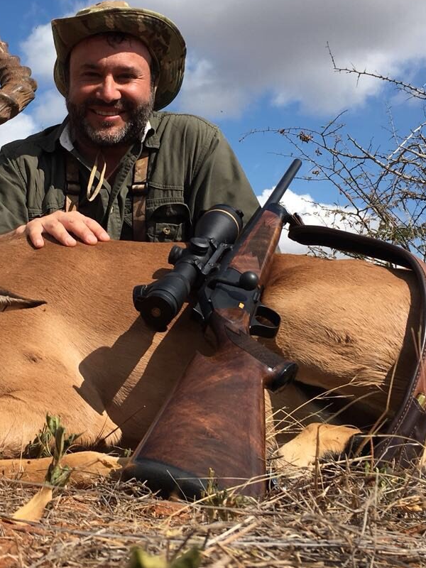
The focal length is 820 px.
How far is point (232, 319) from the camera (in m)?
0.764
